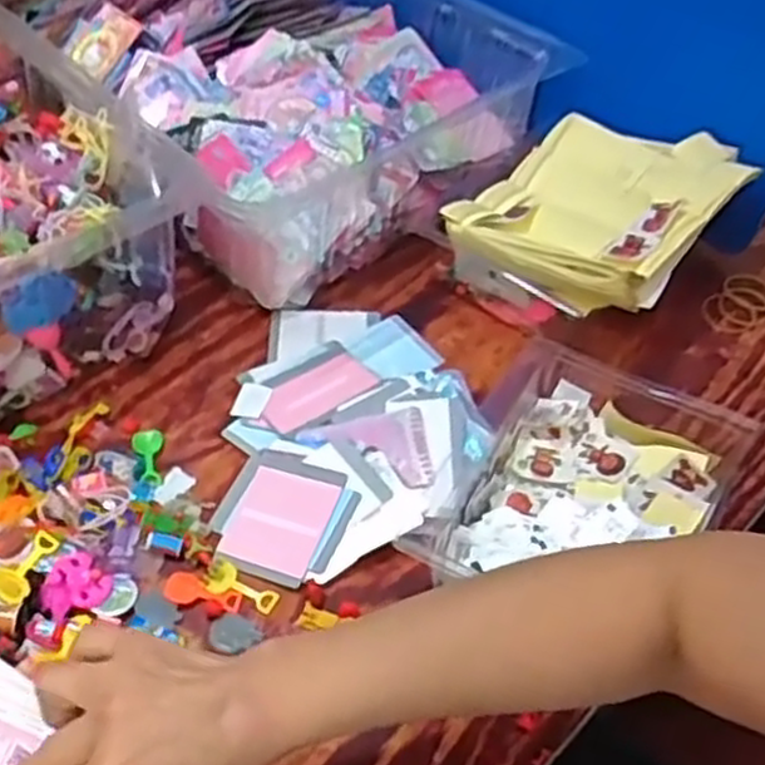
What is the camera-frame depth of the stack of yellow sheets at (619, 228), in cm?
69.4
